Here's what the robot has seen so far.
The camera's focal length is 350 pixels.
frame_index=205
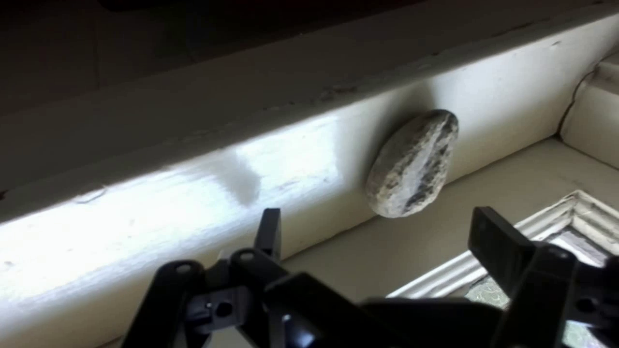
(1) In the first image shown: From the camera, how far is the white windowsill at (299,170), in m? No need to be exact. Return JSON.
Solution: {"estimate_m": 0.16}
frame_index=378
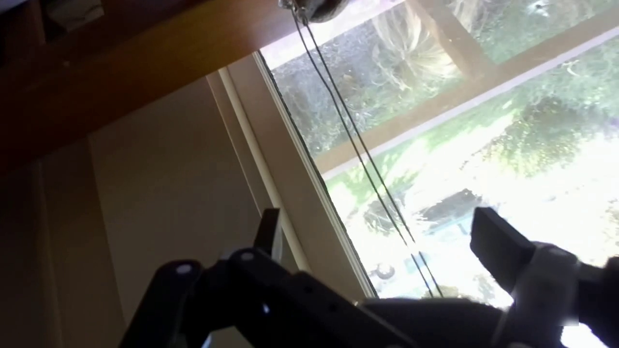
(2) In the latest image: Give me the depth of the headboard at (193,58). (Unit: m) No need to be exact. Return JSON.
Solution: {"estimate_m": 0.28}
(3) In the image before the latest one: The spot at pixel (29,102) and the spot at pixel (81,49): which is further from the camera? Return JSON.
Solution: {"estimate": "spot at pixel (81,49)"}
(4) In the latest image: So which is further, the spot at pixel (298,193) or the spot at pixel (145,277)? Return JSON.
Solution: {"estimate": "spot at pixel (298,193)"}
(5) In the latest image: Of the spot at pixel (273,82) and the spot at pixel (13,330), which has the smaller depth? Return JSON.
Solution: {"estimate": "spot at pixel (13,330)"}
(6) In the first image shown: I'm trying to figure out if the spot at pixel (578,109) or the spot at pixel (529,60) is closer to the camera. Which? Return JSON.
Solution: {"estimate": "spot at pixel (529,60)"}
